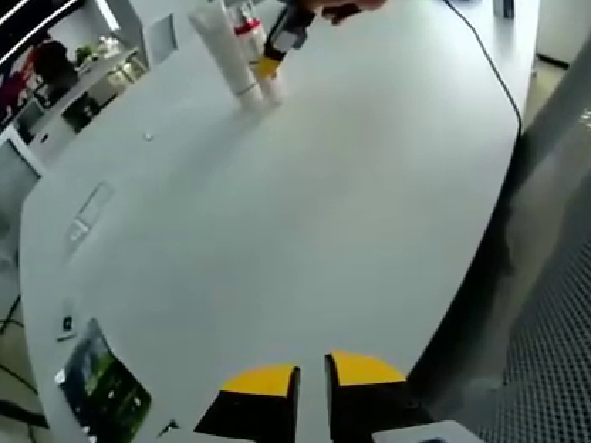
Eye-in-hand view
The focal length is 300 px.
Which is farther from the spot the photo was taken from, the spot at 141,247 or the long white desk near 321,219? the spot at 141,247
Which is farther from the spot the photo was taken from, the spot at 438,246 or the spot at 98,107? the spot at 98,107
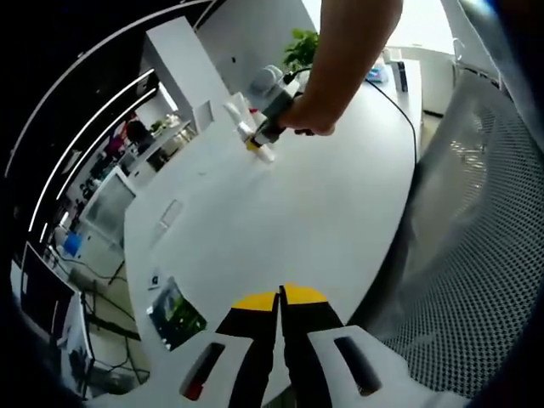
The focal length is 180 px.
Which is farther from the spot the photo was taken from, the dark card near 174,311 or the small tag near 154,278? the small tag
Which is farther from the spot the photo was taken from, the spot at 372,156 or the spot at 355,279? the spot at 372,156
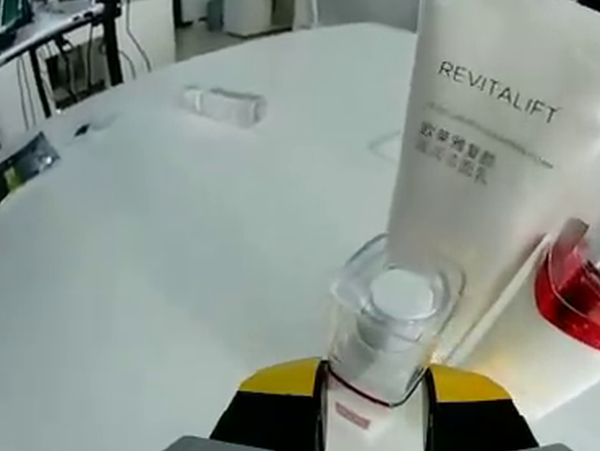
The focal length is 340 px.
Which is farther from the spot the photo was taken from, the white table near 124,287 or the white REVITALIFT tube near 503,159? the white table
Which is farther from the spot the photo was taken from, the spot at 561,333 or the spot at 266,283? the spot at 266,283
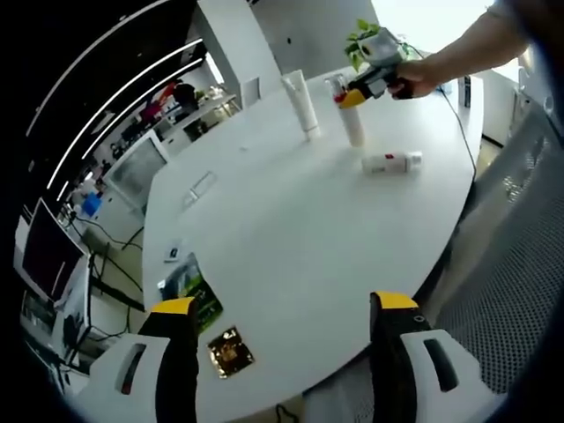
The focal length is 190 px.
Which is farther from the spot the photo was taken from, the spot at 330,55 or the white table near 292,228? the spot at 330,55
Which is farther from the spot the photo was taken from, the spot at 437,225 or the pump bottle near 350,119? the pump bottle near 350,119
